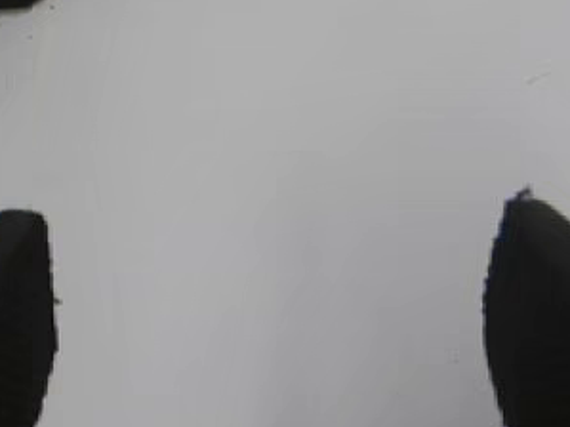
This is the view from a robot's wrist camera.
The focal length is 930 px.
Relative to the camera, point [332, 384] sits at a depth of 348 mm.
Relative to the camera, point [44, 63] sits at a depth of 413 mm.
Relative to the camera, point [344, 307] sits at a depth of 359 mm.
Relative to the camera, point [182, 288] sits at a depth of 366 mm.
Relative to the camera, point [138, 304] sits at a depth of 364 mm.
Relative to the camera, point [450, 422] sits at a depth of 341 mm.
